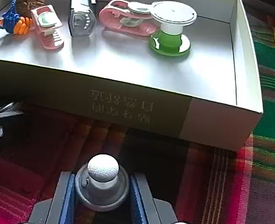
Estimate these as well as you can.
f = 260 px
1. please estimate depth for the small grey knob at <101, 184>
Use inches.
4.2 in
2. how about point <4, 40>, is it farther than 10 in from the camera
nope
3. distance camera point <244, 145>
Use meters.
0.147 m
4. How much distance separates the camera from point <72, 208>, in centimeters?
10.1 cm
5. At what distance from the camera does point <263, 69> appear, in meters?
0.197 m
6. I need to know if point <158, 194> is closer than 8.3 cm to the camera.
nope
